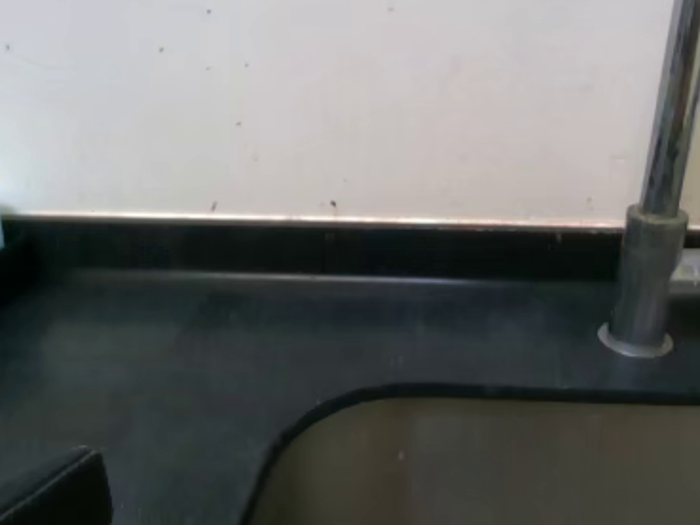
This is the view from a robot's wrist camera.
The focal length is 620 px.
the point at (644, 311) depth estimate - 41.8 cm
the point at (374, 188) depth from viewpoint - 53.3 cm
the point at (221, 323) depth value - 49.1 cm
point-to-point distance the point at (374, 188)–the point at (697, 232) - 27.4 cm
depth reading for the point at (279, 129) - 52.4 cm
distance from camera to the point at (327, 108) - 51.2 cm
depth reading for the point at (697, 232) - 49.6 cm
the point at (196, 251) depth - 56.6 cm
